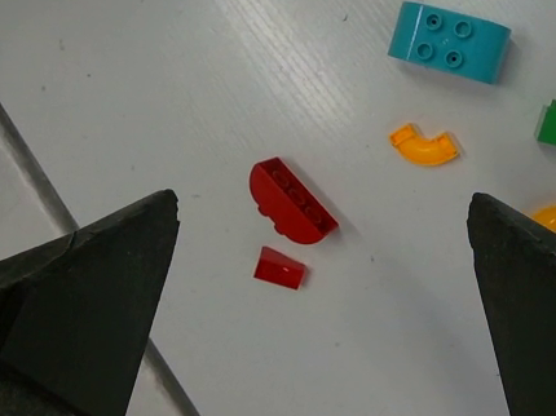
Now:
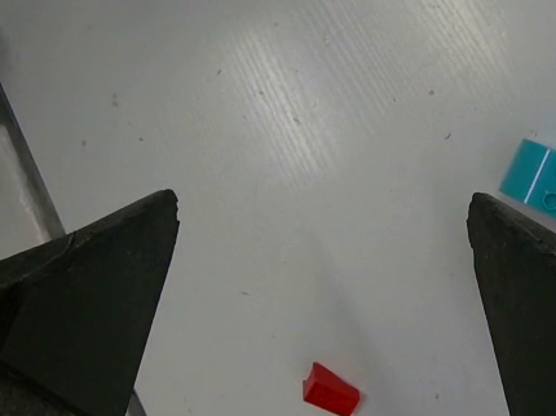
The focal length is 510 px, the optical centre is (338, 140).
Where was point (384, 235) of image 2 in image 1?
[304, 121]
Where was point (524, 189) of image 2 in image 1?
[406, 47]
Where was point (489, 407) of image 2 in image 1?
[418, 260]
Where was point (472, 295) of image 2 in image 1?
[388, 161]
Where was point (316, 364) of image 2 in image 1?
[264, 248]
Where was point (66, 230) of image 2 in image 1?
[44, 169]
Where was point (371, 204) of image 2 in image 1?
[289, 95]
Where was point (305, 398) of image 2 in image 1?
[255, 275]
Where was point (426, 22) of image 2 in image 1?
out of view
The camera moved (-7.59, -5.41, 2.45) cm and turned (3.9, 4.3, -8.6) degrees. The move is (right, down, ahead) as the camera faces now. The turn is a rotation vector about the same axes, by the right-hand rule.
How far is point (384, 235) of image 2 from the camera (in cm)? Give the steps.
In image 1: (304, 121)
Lens distortion: small
Without the rotation = (304, 121) rotated by (-3.9, -4.3, 8.6) degrees = (266, 148)
Disparity in x = 266 - 384 = -118 px
Pixels from centre = 266 - 338 = -72 px
Depth = (focal length * move right - pixels from centre * move ahead) / disparity = (510 * (-7.59) - (-72) * 2.45) / (-118) = (-3870.9 - (-176.4)) / (-118) = -3694.5 / (-118) = 31.3 cm
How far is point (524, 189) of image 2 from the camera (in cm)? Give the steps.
In image 1: (406, 47)
Lens distortion: small
Without the rotation = (406, 47) rotated by (-3.9, -4.3, 8.6) degrees = (377, 91)
Disparity in x = 377 - 524 = -147 px
Pixels from centre = 377 - 338 = 39 px
Depth = (focal length * move right - pixels from centre * move ahead) / disparity = (510 * (-7.59) - 39 * 2.45) / (-147) = (-3870.9 - 95.55) / (-147) = -3966.45 / (-147) = 27.0 cm
